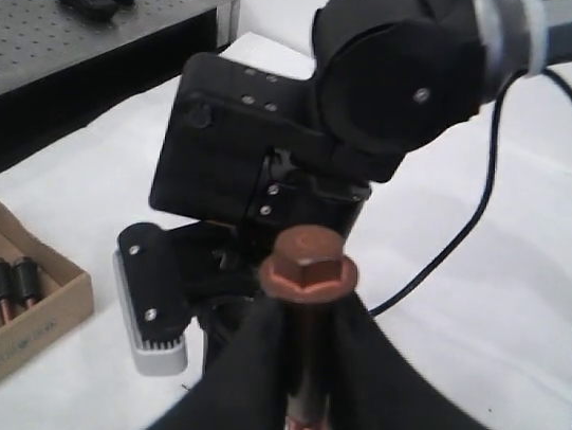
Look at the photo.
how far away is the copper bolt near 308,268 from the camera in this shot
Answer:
roughly 9.6 centimeters
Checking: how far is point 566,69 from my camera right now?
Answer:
roughly 64.1 centimeters
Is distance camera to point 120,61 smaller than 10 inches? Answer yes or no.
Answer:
no
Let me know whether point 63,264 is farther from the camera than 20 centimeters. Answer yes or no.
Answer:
yes
